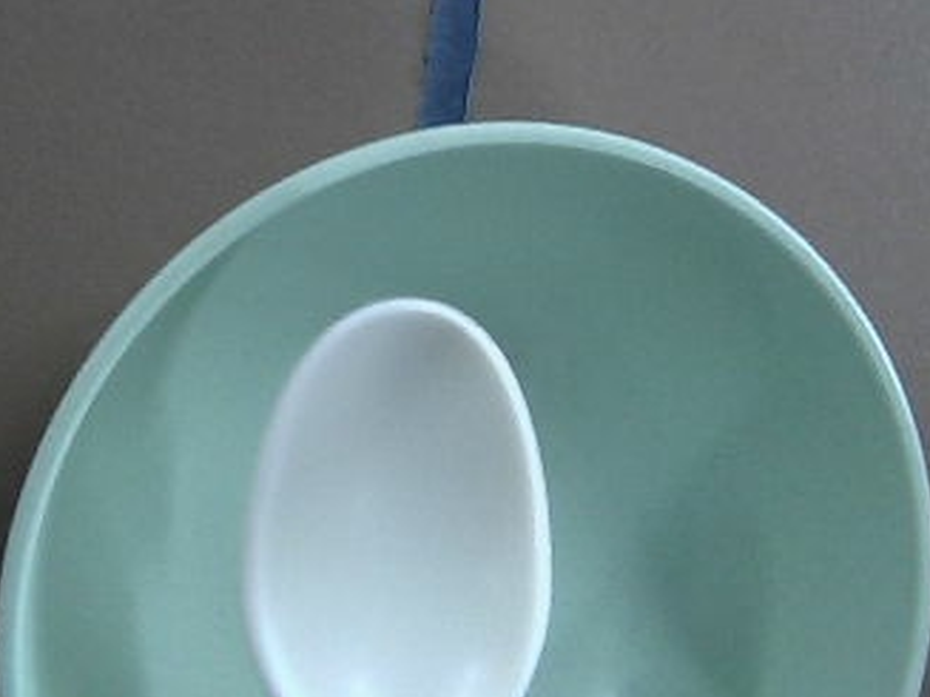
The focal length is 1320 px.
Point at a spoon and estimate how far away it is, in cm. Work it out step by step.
Position in the image: (396, 590)
Edge pixels: (246, 611), (547, 611)
Apparent size = 547 - 246 = 301 px
Physical size ≈ 3.6 cm
Depth = focal length * physical size / apparent size = 1320 * 3.6 / 301 = 15.8 cm
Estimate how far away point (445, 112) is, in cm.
23.3
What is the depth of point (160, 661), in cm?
21.0
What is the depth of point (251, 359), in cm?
21.1
